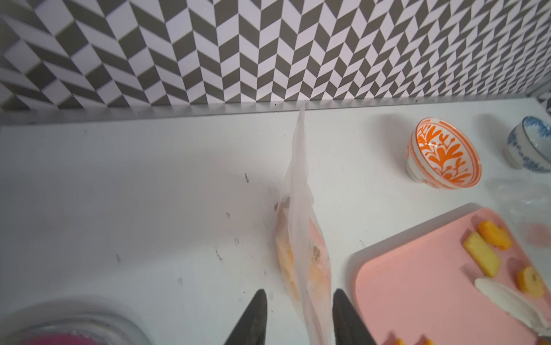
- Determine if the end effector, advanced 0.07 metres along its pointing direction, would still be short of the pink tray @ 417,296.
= yes
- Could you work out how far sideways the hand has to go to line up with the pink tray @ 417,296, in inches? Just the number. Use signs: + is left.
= -6.4
